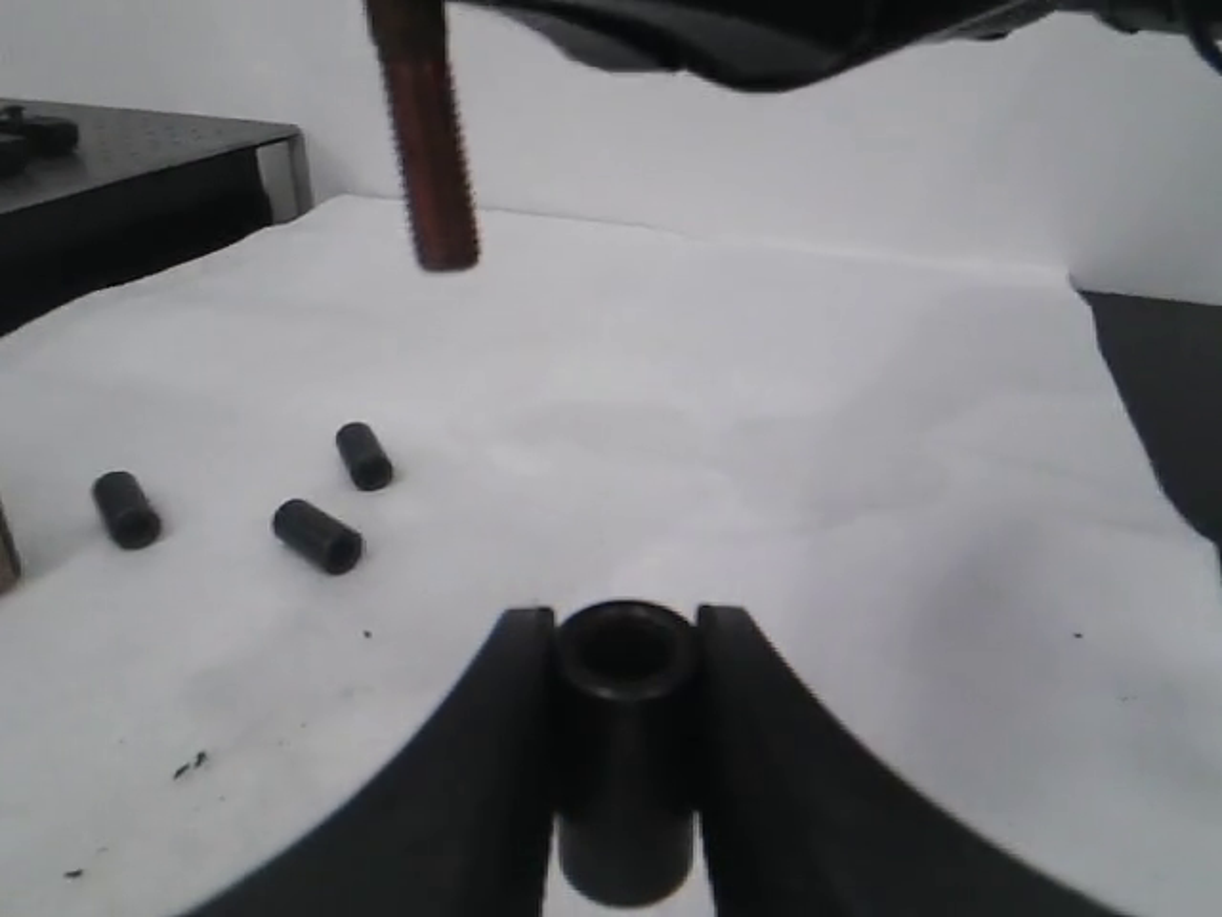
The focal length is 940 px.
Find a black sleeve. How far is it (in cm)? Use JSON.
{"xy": [625, 765], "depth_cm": 10.2}
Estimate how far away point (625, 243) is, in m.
0.72
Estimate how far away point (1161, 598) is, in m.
0.35
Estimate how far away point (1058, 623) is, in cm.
33.1
